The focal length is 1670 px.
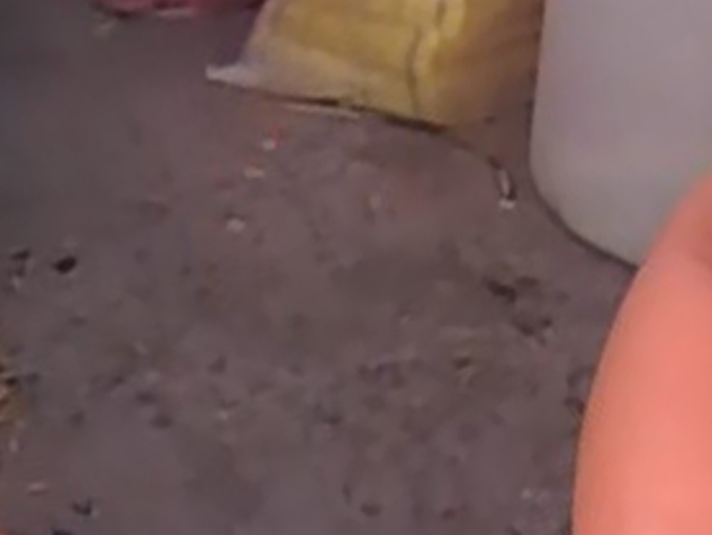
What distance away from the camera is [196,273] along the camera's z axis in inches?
54.62

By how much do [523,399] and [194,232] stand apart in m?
0.318

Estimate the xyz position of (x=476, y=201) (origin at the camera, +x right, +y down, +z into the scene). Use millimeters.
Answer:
(108, -59, 1496)

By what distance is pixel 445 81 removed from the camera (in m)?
1.542

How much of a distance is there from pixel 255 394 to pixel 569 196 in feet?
1.188

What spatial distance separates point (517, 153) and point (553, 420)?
345 millimetres

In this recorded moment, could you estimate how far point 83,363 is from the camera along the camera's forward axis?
1.300 meters

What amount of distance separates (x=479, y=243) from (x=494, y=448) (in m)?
0.259

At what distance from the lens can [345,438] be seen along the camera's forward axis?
4.144ft

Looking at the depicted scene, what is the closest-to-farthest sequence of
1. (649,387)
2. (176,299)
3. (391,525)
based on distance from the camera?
(649,387) → (391,525) → (176,299)

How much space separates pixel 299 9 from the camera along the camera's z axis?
157.4 cm

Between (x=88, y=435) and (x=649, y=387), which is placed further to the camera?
(x=88, y=435)

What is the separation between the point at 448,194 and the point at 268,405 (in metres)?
0.313

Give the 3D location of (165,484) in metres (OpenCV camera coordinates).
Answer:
(-0.137, 0.157, 1.216)

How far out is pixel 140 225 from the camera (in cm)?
141.4

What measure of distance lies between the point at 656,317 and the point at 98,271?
1.019 metres

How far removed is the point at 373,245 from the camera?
143.9 centimetres

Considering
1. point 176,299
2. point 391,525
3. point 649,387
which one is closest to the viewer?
point 649,387

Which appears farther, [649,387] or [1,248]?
[1,248]

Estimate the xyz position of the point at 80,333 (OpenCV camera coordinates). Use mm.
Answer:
(-217, 52, 1329)

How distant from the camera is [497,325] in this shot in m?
1.383

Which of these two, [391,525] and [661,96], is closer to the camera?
[391,525]

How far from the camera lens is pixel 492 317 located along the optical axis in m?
1.390
